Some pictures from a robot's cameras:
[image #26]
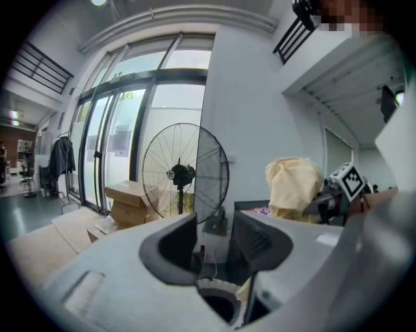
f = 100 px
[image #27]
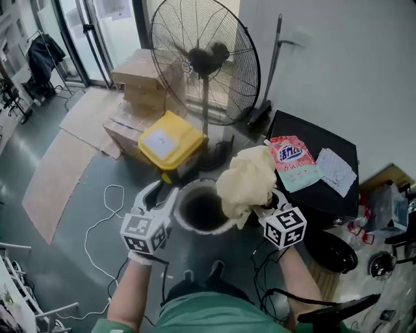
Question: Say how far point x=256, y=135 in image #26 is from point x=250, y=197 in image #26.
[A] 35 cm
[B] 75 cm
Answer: B

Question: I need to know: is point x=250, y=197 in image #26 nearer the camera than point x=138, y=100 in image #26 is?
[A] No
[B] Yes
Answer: B

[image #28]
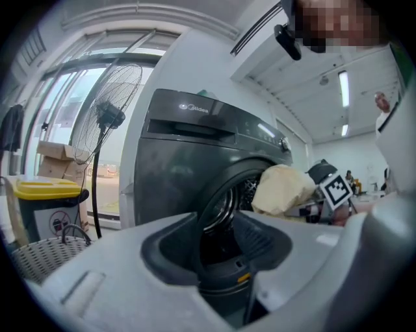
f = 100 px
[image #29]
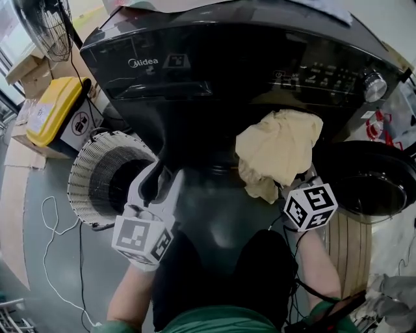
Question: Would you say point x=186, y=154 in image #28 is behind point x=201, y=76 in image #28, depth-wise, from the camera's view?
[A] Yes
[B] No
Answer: B

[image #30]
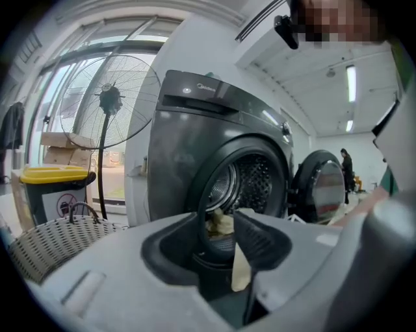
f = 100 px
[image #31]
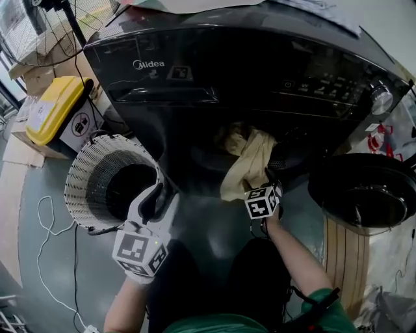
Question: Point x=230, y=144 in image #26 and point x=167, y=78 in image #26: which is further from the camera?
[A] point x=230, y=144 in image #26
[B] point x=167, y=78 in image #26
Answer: B

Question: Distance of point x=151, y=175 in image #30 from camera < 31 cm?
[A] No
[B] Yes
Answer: B

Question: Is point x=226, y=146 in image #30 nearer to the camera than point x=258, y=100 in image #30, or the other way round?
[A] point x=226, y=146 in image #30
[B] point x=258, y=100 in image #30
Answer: A

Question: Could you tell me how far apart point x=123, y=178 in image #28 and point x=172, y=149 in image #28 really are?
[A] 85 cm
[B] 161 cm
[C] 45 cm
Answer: A

